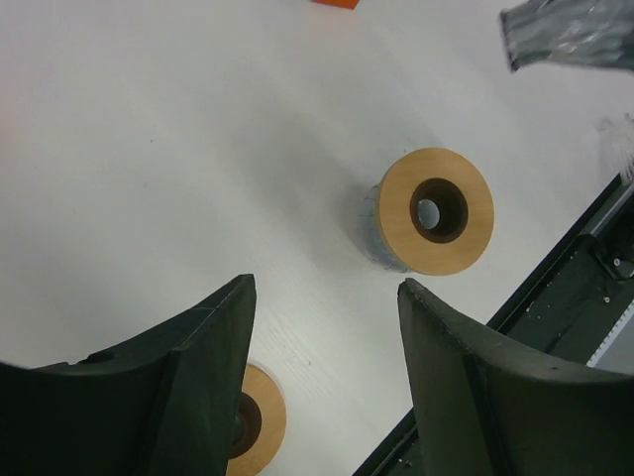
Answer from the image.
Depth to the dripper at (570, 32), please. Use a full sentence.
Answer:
The dripper at (570, 32) lies at roughly 0.188 m from the camera.
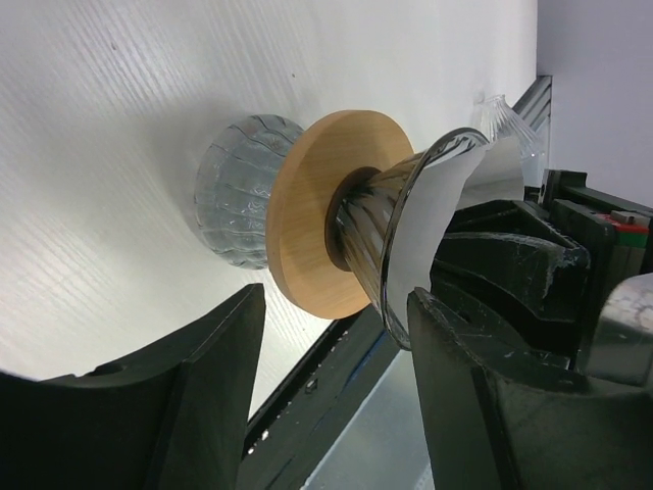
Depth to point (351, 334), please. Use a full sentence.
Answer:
Point (351, 334) lies at roughly 0.444 m from the camera.
